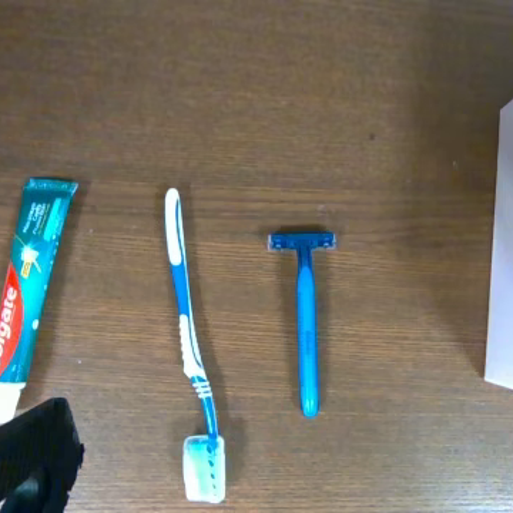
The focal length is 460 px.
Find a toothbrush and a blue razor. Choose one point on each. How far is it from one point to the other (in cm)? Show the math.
Toothbrush: at (204, 446), depth ~ 27.2 cm
Blue razor: at (311, 241), depth ~ 29.5 cm
Gap across the image ~ 13.7 cm
Depth gap = 29.5 - 27.2 = 2.3 cm
Distance = sqrt(gap across the image**2 + depth gap**2) = sqrt(13.7**2 + 2.3**2) = 13.9 cm
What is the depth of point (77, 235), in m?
0.291
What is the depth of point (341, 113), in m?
0.319
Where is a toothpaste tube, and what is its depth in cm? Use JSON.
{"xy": [49, 193], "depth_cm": 28.4}
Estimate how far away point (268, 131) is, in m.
0.312
